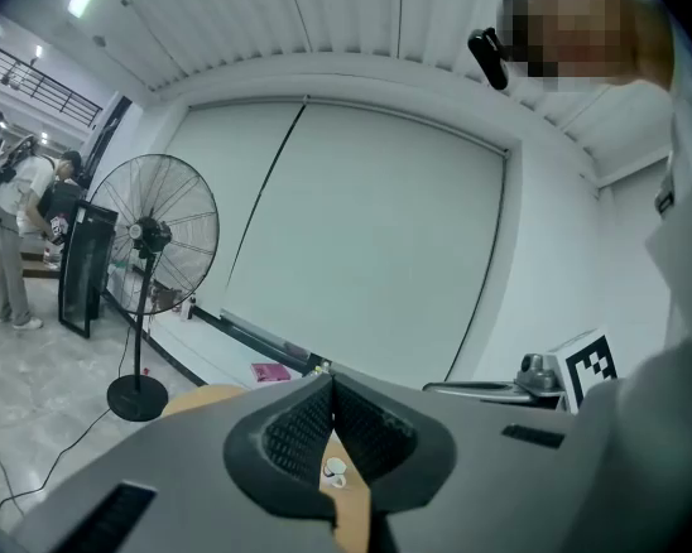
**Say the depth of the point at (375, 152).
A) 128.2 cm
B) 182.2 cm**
A

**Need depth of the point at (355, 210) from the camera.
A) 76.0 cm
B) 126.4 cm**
B

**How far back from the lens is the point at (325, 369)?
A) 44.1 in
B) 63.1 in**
A

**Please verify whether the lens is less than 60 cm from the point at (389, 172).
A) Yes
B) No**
B

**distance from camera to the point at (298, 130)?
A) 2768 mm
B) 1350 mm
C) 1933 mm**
B

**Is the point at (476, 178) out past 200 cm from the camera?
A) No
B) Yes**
A

